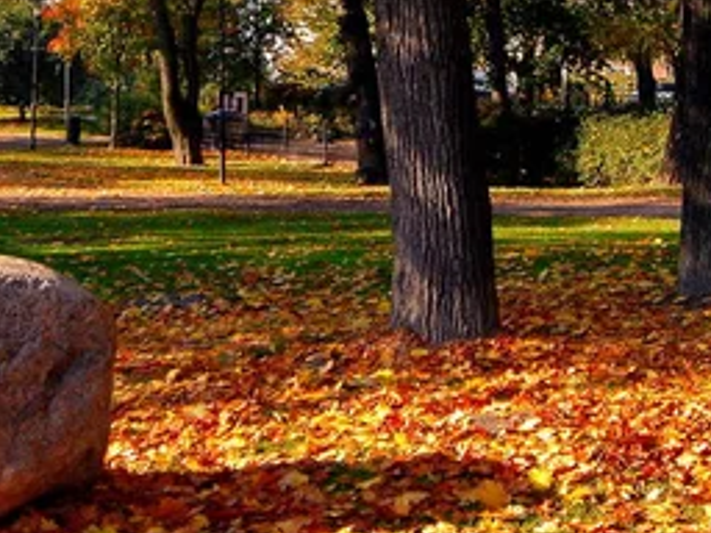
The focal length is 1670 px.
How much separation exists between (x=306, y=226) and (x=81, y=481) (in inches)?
486

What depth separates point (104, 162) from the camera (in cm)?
3714

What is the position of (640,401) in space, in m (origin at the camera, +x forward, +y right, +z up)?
(8.14, 1.38, -0.65)

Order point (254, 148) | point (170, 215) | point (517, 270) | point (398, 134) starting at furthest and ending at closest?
point (254, 148)
point (170, 215)
point (517, 270)
point (398, 134)

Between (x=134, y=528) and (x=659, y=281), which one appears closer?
(x=134, y=528)

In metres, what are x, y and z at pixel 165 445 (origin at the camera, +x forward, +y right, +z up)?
(8.23, -0.94, -0.88)

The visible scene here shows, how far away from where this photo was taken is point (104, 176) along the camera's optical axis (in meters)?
32.0

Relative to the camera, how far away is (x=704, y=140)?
10.6m

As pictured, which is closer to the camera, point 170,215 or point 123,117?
point 170,215

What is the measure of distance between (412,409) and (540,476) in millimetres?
1534

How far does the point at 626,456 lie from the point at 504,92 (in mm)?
24086

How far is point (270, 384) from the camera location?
9291 mm

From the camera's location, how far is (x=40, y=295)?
257 inches

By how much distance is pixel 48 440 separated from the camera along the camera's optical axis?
6.55 m

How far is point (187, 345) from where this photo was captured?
1088 cm

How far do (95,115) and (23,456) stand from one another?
47.4m

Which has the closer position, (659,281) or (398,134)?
(398,134)

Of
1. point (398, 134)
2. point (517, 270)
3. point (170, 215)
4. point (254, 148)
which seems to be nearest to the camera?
point (398, 134)

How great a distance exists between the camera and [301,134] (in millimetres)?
47433

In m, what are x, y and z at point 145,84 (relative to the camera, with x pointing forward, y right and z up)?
(51.00, -6.45, 5.59)

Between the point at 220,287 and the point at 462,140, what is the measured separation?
4.34 m

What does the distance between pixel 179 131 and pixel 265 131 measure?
33.4ft

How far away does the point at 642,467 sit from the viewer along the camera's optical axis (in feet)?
22.8
